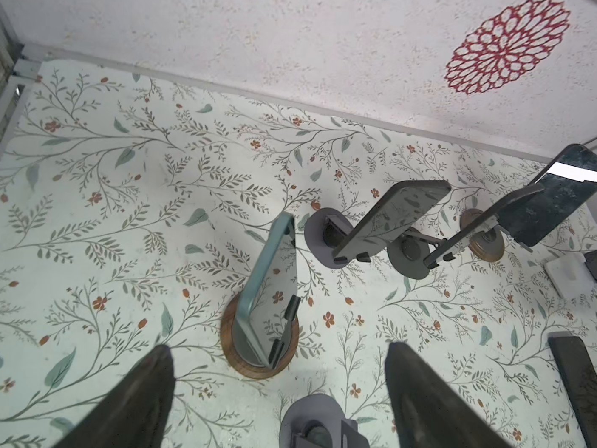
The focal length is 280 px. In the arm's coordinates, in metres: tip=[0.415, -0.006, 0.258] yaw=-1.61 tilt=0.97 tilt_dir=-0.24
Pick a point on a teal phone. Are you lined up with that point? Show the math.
Teal phone: at (256, 307)
Where the gripper would land if it went straight down: (213, 357)
Error right in the image ≈ 0.004 m
Error up in the image ≈ 0.024 m
Image right, in the arm's axes = (cos(yaw), sin(yaw)) = (cos(-1.61), sin(-1.61)) = (-0.039, -0.999)
Image up, in the arm's axes = (-sin(yaw), cos(yaw)) = (0.999, -0.039)
Move = error right × image right + error up × image up = 0.004 × (-0.039, -0.999) + 0.024 × (0.999, -0.039) = (0.024, -0.005) m
New position = tip + move = (0.415, -0.006) + (0.024, -0.005) = (0.439, -0.011) m
Length of the move = √(0.024² + (-0.005)²) = 0.025 m
Lined up (within 0.02 m)? 0.025 ≥ 0.02, so no
